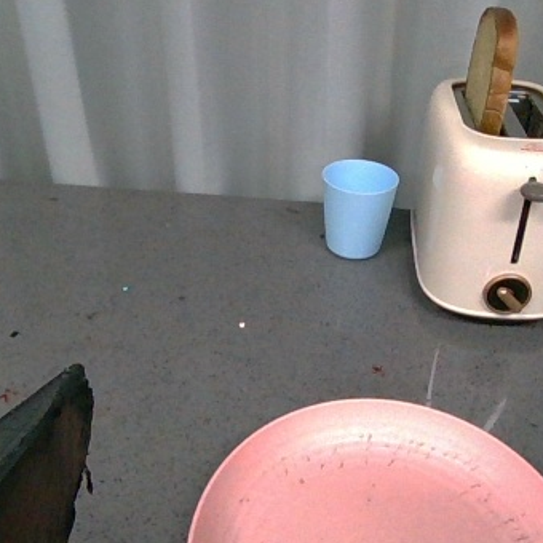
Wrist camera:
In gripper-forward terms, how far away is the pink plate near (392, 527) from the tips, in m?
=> Roughly 0.180 m.
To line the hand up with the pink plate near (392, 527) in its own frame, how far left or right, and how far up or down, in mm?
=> Right by 52 mm and down by 276 mm.
